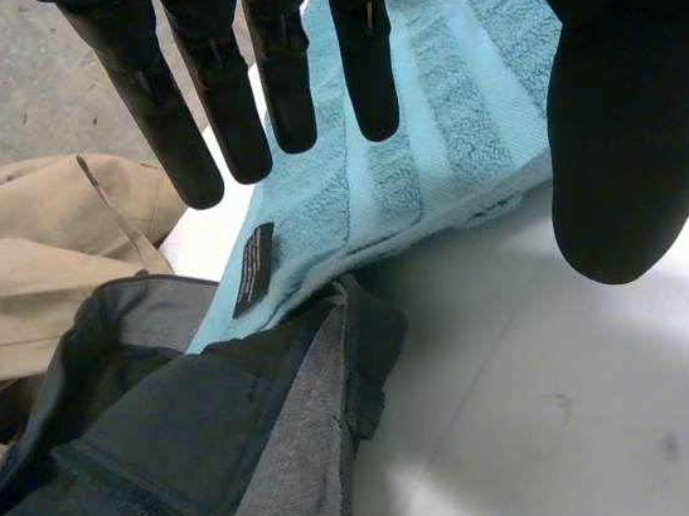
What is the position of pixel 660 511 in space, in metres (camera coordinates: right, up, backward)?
(0.064, -0.052, -0.098)

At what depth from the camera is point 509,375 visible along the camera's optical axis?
139 mm

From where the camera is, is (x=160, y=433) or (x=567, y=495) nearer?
(x=567, y=495)

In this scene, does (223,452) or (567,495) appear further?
(223,452)

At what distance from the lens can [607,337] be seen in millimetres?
125

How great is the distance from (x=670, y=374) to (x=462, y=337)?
6.0 cm

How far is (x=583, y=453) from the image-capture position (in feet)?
0.37

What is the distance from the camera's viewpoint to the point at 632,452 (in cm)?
10.7

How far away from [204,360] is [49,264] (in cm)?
19.7

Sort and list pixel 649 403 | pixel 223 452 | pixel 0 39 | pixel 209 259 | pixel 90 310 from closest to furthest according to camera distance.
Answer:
pixel 649 403 < pixel 223 452 < pixel 90 310 < pixel 209 259 < pixel 0 39

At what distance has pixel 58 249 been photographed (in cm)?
31.7

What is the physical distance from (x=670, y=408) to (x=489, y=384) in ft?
0.15

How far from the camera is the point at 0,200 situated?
0.35 meters

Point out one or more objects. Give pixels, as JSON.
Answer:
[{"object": "small black label", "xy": [252, 268]}]

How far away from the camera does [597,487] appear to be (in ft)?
0.36

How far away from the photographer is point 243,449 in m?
0.14

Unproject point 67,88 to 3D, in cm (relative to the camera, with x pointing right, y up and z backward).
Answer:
(-30.1, 18.5, -54.2)
